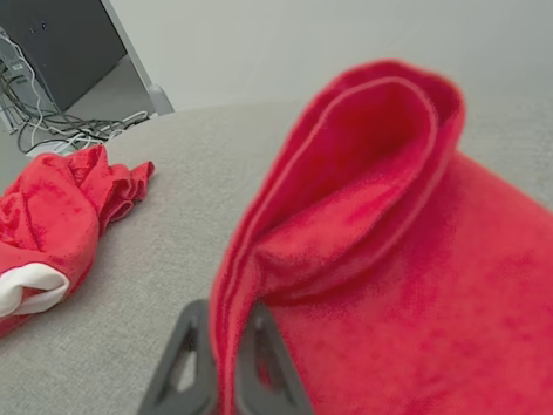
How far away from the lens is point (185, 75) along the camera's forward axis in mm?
1023

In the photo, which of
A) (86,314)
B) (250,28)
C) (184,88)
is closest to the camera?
(86,314)

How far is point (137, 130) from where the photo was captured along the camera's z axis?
1.964 feet

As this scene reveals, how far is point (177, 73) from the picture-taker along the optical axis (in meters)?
1.031

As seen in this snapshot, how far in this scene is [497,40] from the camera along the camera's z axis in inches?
25.45

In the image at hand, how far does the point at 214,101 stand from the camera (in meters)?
1.022

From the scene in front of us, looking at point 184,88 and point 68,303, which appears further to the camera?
point 184,88

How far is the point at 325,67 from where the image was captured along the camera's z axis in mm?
818

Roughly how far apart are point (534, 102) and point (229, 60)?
0.650 meters

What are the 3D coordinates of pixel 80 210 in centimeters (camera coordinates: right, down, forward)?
(-13.1, 0.1, 37.3)

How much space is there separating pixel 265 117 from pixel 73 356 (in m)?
0.260

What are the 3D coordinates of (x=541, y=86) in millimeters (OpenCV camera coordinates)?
(279, -126, 645)

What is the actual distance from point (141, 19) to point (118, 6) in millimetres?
55

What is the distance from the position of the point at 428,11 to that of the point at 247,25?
0.922 ft

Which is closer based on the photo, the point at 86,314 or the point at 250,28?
the point at 86,314

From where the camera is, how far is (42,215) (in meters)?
0.387

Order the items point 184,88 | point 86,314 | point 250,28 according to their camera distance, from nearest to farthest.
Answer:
1. point 86,314
2. point 250,28
3. point 184,88

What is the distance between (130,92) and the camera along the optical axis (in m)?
2.010

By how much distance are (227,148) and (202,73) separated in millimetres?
584

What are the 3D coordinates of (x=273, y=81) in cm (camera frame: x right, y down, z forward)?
(-0.7, -18.9, 90.1)

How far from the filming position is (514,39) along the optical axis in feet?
2.081

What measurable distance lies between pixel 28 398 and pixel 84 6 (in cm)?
216.7
